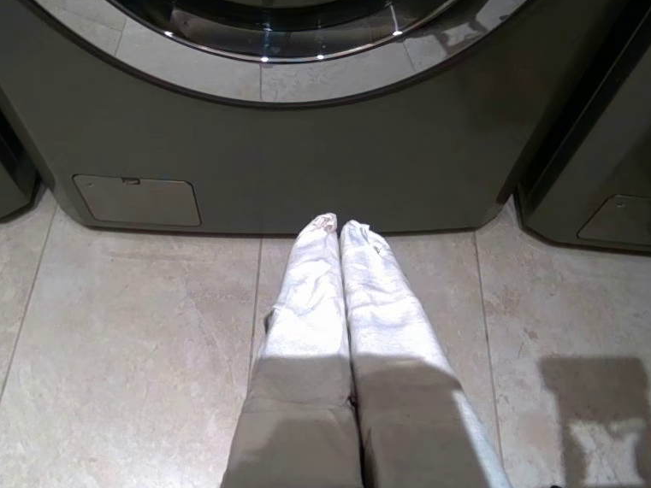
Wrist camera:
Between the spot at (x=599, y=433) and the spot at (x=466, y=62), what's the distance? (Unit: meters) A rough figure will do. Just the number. 0.51
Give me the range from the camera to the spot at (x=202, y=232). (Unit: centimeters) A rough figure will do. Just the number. 84
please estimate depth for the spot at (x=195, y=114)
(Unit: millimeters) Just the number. 626
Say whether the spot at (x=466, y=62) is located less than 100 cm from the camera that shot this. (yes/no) Yes
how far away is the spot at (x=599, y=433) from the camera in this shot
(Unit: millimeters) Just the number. 746
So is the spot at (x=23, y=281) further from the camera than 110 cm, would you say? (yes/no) No
